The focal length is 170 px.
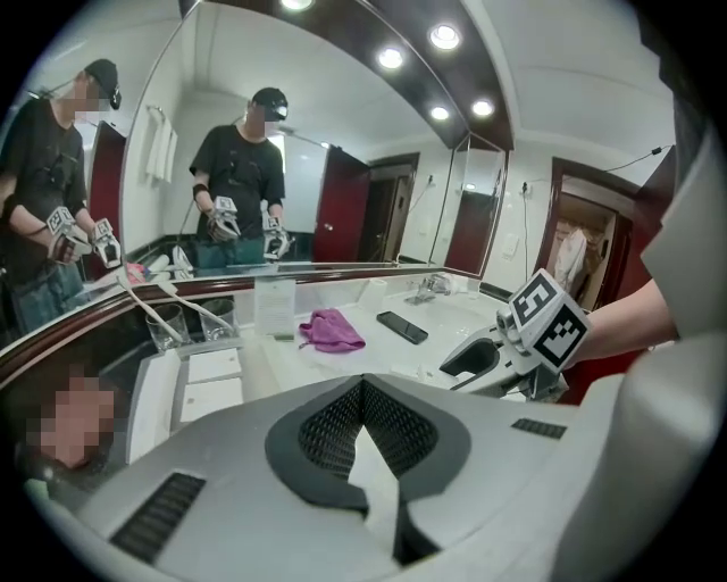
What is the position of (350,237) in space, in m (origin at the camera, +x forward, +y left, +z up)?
(2.096, 0.094, 0.639)

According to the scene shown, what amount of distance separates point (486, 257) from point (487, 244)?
0.098m

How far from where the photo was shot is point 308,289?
0.487m

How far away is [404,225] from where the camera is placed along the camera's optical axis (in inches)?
65.62

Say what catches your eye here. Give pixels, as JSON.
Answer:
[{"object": "tray", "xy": [148, 393]}]

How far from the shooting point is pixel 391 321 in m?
0.551

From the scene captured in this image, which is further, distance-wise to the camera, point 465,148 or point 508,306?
point 465,148

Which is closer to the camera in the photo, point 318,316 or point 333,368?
point 333,368

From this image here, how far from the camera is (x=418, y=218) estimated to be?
154.0cm

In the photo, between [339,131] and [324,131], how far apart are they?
0.561 ft

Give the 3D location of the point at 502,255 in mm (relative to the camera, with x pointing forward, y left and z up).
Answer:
(1055, -1093, 246)

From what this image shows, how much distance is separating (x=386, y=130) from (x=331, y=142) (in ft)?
2.474

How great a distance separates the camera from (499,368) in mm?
154

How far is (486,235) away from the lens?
1.120 metres

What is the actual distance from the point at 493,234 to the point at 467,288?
1.550ft

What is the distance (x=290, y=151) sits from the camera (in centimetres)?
162.4

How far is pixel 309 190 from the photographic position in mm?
2034

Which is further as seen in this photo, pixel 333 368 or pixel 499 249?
pixel 499 249
